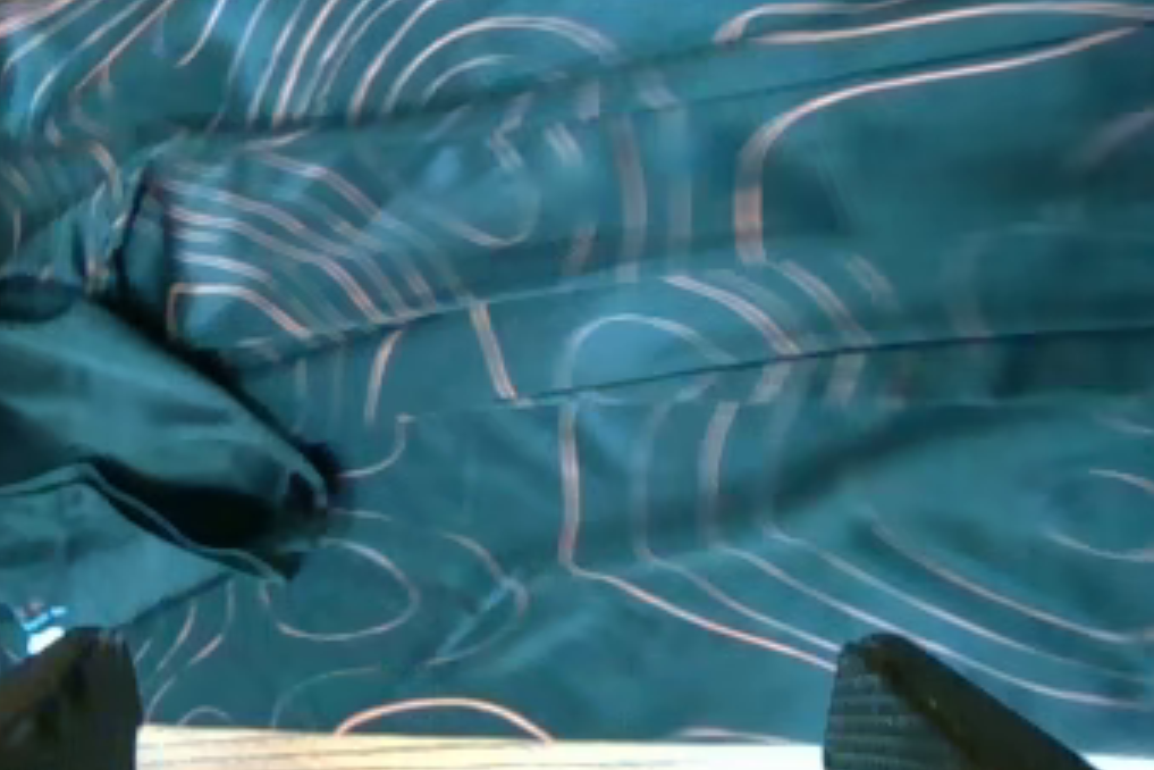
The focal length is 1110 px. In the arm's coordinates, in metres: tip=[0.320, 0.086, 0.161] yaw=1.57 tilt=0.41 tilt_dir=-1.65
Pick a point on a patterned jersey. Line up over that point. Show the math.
Patterned jersey: at (934, 189)
Spot straight below the gripper: (787, 187)
Offset right in the image ≈ 0.028 m
Offset up in the image ≈ 0.003 m
Image right, in the arm's axes = (cos(yaw), sin(yaw)) = (cos(1.57), sin(1.57)) = (0.001, 1.000)
Image up, in the arm's axes = (-sin(yaw), cos(yaw)) = (-1.000, 0.001)
Move = offset right · image right + offset up · image up = 0.028 · (0.001, 1.000) + 0.003 · (-1.000, 0.001) = (-0.003, 0.028) m
New position = tip + move = (0.320, 0.086) + (-0.003, 0.028) = (0.317, 0.114) m
Distance to move = √((-0.003)² + 0.028²) = 0.028 m
Already lined up (within 0.02 m)? 0.028 ≥ 0.02, so no
